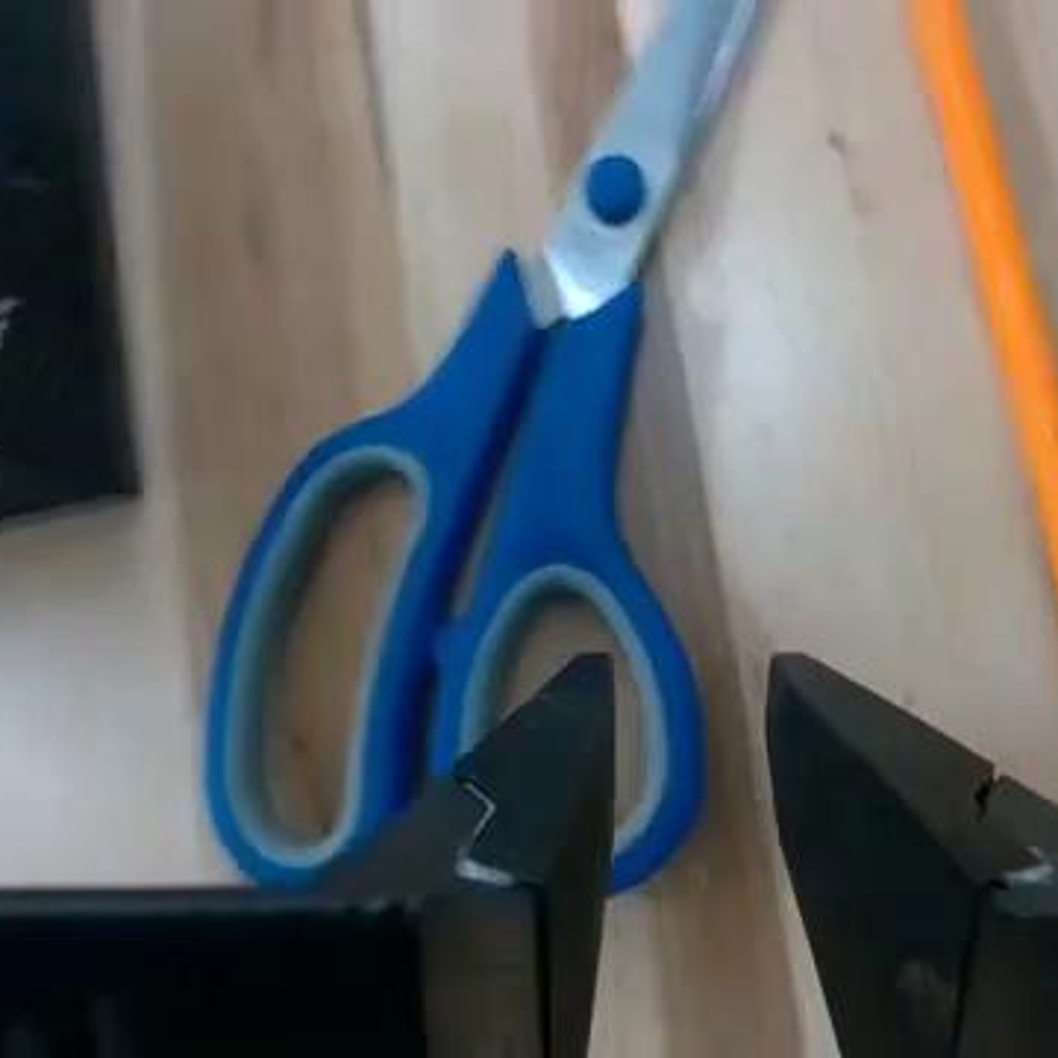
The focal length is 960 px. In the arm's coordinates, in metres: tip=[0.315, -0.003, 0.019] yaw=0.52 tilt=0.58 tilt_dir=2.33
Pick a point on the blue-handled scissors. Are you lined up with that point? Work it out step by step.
Blue-handled scissors: pixel (501, 553)
Spot straight below the gripper: (722, 710)
Gap right in the image ≈ -0.031 m
Gap up in the image ≈ 0.024 m
Image right, in the arm's axes = (cos(yaw), sin(yaw)) = (cos(0.52), sin(0.52)) = (0.868, 0.497)
Image up, in the arm's axes = (-sin(yaw), cos(yaw)) = (-0.497, 0.868)
Move = gap right × image right + gap up × image up = -0.031 × (0.868, 0.497) + 0.024 × (-0.497, 0.868) = (-0.039, 0.005) m
Target = tip + move = (0.315, -0.003) + (-0.039, 0.005) = (0.276, 0.002) m
Distance to move = √((-0.039)² + 0.005²) = 0.039 m
Lined up (within 0.02 m)? 0.039 ≥ 0.02, so no
